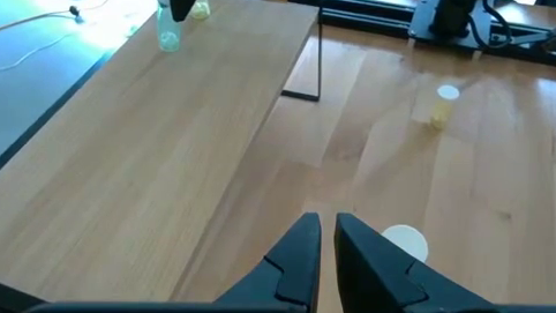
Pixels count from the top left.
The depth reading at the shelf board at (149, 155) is 32.6 cm.
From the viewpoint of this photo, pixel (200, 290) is 39.6 cm away.
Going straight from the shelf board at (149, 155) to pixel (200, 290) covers 16.2 cm.
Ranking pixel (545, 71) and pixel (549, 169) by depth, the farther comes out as pixel (545, 71).
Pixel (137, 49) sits 42.3 cm from the camera.
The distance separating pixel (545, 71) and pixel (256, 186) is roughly 49.5 cm.
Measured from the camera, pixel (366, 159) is 49.1 cm away.
